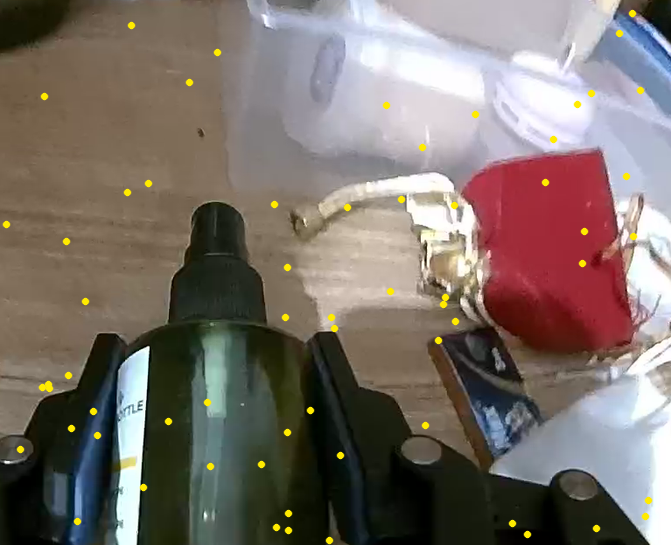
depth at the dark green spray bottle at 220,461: 8 centimetres
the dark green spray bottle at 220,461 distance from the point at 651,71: 32 centimetres
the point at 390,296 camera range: 19 centimetres
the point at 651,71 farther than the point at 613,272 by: 8 centimetres
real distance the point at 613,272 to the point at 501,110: 8 centimetres
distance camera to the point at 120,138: 19 centimetres
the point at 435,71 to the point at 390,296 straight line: 8 centimetres
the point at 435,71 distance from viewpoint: 16 centimetres
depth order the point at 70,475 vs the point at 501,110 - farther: the point at 501,110
